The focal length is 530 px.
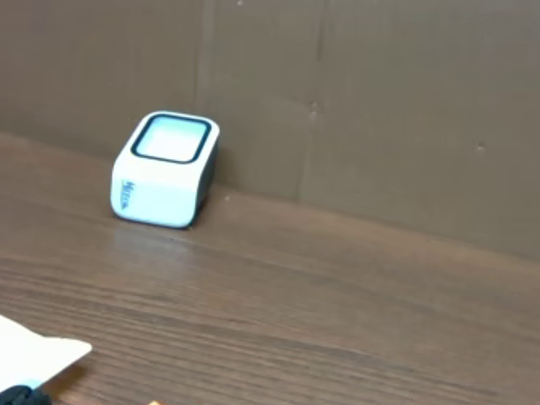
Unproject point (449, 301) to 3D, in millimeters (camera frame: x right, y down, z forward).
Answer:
(169, 93, 482)

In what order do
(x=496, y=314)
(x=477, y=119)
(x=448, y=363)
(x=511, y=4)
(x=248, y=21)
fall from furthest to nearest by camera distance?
(x=248, y=21), (x=477, y=119), (x=511, y=4), (x=496, y=314), (x=448, y=363)

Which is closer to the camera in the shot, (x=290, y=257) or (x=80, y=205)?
(x=290, y=257)

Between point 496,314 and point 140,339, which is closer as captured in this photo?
point 140,339

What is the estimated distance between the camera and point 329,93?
60.3cm

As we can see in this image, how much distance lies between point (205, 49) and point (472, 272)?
0.397m

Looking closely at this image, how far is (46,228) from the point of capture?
0.527 metres

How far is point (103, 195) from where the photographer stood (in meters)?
0.610

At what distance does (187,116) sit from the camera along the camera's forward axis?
0.619m

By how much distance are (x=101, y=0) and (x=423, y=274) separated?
1.641 ft

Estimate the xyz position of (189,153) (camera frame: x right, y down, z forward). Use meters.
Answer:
(-0.083, -0.051, 0.565)

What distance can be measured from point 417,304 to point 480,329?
0.058m

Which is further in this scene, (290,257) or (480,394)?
(290,257)

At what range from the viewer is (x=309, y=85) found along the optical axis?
1.995 feet

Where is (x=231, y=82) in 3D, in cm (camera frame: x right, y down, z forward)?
(-4.4, -14.3, 63.9)

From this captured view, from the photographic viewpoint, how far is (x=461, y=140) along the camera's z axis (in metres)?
0.568

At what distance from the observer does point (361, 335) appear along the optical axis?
0.420 m

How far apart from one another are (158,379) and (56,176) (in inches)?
14.77

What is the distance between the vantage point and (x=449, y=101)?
56.0 cm

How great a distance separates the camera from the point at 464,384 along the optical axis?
14.90 inches

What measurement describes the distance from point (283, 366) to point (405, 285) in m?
0.177

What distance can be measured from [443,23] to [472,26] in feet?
0.096

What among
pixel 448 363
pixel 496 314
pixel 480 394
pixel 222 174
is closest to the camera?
pixel 480 394
